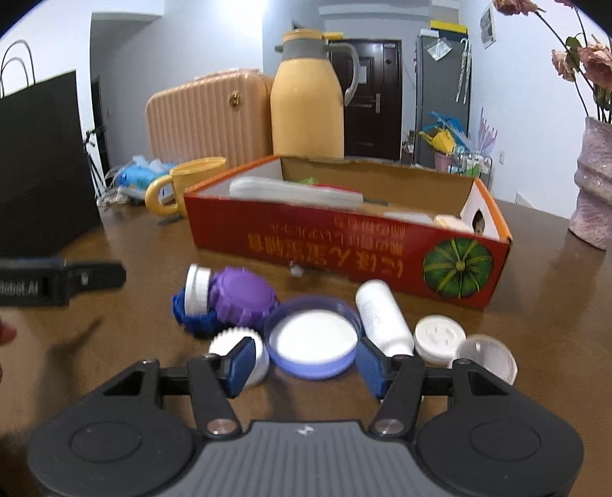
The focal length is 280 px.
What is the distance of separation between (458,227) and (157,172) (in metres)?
0.517

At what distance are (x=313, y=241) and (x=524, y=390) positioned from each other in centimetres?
21.3

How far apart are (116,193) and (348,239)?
0.663m

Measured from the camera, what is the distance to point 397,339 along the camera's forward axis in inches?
6.54

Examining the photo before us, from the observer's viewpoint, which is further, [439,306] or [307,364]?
[439,306]

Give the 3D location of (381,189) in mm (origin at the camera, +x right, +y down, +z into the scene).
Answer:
(115, -135, 418)

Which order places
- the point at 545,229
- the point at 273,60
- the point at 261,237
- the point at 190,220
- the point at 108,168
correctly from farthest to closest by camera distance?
the point at 108,168 > the point at 273,60 > the point at 545,229 > the point at 190,220 > the point at 261,237

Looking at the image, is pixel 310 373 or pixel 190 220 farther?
pixel 190 220

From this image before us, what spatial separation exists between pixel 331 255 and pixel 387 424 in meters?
0.201

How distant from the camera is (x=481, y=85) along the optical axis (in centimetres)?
162.9

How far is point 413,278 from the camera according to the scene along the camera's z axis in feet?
0.754

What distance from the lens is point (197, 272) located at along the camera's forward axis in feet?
0.651

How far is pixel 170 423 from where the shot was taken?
0.053 m

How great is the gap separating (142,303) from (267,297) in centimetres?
13.4

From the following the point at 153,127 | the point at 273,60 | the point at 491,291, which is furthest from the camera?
the point at 273,60

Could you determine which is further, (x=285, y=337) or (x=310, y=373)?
(x=285, y=337)

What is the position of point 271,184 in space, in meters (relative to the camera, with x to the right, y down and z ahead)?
(-0.029, -0.076, 0.224)

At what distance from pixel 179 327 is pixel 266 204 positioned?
130 millimetres

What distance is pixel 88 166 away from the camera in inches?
15.62

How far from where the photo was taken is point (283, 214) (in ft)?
0.808

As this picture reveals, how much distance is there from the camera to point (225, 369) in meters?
0.094

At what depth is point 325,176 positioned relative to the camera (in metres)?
0.443

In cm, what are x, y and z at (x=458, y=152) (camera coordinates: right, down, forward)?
(116.2, -95.1, 181.6)
